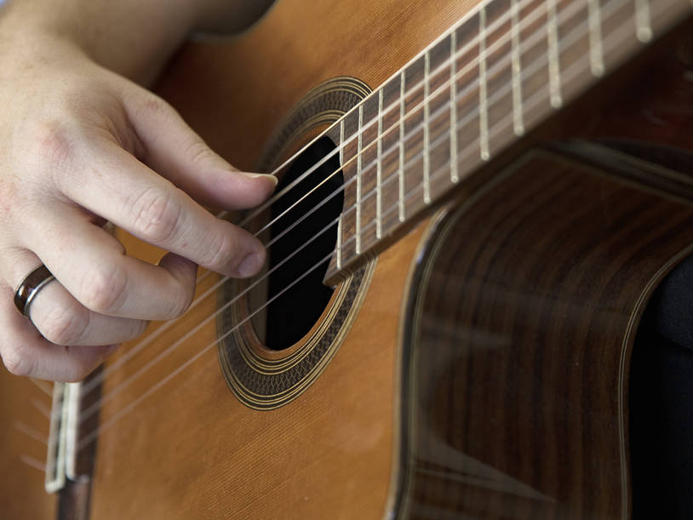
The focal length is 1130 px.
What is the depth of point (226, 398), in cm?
43.1
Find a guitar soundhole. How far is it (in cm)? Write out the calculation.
Location: (297, 263)
Edges: (266, 407), (330, 79)
Apparent size = sqrt((330 - 266)^2 + (407 - 79)^2) = 334 px
Real size: about 12.7 cm
Depth = focal length * real size / apparent size = 1130 * 12.7 / 334 = 43.0 cm
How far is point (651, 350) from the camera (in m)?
0.425
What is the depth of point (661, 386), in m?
0.423
